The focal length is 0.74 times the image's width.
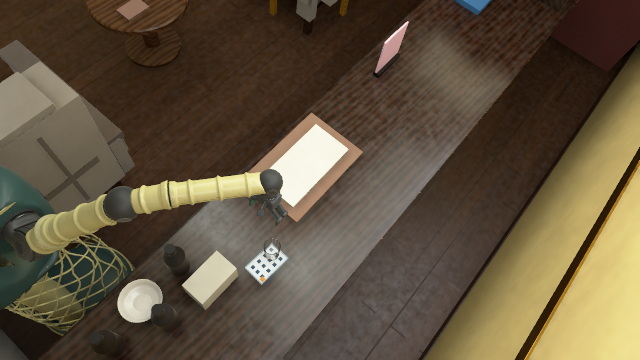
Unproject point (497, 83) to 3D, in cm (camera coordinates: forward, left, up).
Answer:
(277.0, -102.6, 55.8)

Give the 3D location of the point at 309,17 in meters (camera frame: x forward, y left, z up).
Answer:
(3.778, 0.083, 1.281)

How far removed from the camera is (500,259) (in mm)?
3050

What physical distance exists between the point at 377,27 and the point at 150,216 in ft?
8.29

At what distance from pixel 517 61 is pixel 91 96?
9.963ft

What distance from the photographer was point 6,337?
9.080ft

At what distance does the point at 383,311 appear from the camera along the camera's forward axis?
3176 mm

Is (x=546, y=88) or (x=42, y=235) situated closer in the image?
(x=42, y=235)

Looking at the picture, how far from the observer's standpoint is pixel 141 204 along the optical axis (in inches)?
59.28

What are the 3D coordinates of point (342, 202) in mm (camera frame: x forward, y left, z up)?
(2338, -110, -110)

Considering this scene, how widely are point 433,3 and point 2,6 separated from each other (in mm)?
3479

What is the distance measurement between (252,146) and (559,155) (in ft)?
7.95

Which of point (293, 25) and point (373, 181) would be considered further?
point (293, 25)

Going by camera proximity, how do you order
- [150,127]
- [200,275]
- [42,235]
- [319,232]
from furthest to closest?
[150,127]
[319,232]
[200,275]
[42,235]

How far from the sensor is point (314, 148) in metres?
2.41

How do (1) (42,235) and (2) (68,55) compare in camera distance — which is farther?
(2) (68,55)

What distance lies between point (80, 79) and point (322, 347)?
8.915ft

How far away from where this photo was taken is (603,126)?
3140 mm

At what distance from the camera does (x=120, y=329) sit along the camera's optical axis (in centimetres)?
198.2

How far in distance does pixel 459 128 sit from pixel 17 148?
214.6cm

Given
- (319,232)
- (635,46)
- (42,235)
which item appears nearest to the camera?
(42,235)

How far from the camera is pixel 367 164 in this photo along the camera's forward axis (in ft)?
8.02

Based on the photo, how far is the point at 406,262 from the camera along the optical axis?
3342mm
